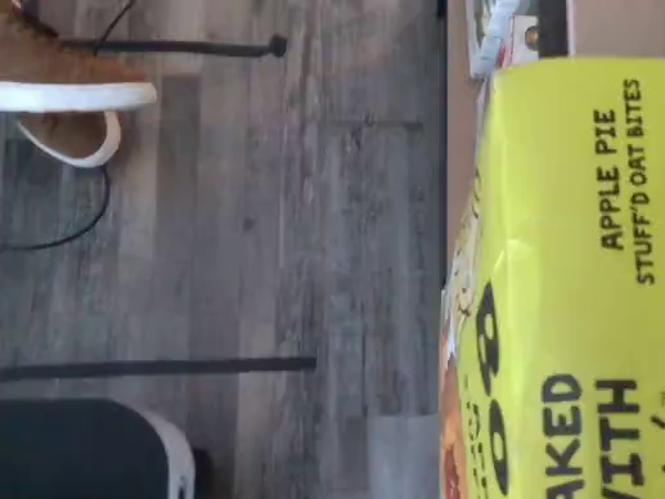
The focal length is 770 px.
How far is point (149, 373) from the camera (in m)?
1.035
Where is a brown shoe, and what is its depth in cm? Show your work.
Pixel: (84, 140)
Edge pixels: (33, 141), (120, 138)
Size in the image = √((120 - 33)² + (141 - 138)²) = 87 px
Physical size ≈ 11.5 cm
Depth = focal length · physical size / size in the image = 770 · 11.5 / 87 = 101.8 cm
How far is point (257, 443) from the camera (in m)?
1.024
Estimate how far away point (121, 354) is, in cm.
103.8
